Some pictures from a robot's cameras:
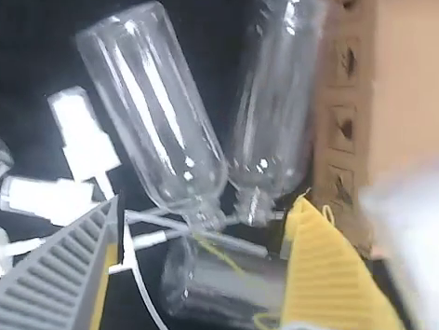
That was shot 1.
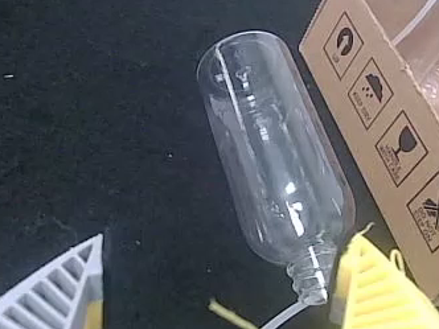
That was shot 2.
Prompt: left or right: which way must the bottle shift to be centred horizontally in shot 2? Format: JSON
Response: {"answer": "left"}

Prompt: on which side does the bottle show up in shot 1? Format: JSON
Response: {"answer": "left"}

